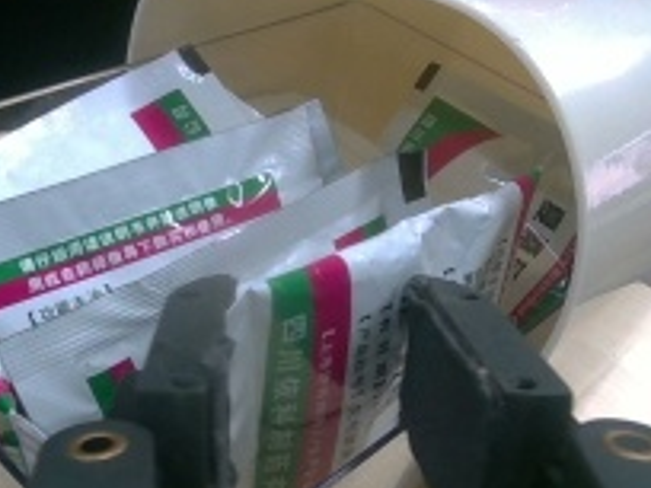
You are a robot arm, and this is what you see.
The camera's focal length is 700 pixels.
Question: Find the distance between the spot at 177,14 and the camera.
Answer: 18.1 centimeters

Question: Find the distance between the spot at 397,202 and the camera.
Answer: 11.7 centimeters

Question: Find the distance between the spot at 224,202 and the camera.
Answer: 12.4 centimeters

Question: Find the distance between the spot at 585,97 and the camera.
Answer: 12.0 centimeters

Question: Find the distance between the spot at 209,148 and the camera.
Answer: 12.4 centimeters

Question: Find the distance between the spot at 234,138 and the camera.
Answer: 12.6 centimeters

